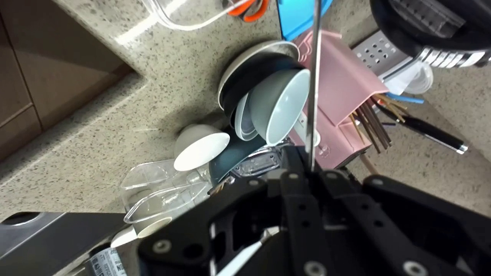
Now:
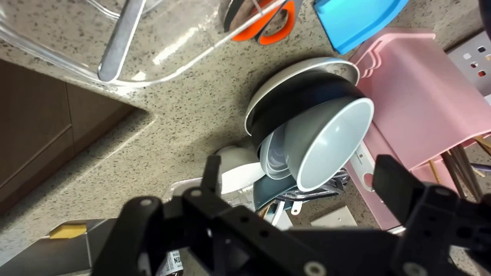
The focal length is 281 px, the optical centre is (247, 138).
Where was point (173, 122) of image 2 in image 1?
[159, 89]
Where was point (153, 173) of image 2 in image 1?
[123, 150]
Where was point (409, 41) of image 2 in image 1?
[329, 37]
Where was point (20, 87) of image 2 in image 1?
out of view
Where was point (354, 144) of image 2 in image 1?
[299, 109]
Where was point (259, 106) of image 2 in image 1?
[232, 76]
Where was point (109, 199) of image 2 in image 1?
[71, 182]
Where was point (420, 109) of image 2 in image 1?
[341, 80]
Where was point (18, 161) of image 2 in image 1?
out of view
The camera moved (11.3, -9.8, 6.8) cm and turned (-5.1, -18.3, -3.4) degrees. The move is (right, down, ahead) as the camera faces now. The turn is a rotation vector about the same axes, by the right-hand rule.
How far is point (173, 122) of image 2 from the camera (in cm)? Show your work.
In image 1: (159, 89)
Lens distortion: small
With the camera's turn undone = (159, 89) rotated by (5.1, 18.3, 3.4) degrees = (254, 63)
Parallax in x = 254 - 173 = 81 px
Pixels from centre = 254 - 247 = 7 px
Depth = (focal length · move right - pixels from centre · move ahead) / parallax = (281 · 11.3 - 7 · 6.8) / 81 = (3175.3 - 47.6) / 81 = 3127.7 / 81 = 38.6 cm
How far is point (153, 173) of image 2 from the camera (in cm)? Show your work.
In image 1: (123, 150)
Lens distortion: small
With the camera's turn undone = (123, 150) rotated by (5.1, 18.3, 3.4) degrees = (220, 121)
Parallax in x = 220 - 153 = 67 px
Pixels from centre = 220 - 247 = -27 px
Depth = (focal length · move right - pixels from centre · move ahead) / parallax = (281 · 11.3 - (-27) · 6.8) / 67 = (3175.3 - (-183.6)) / 67 = 3358.9 / 67 = 50.1 cm
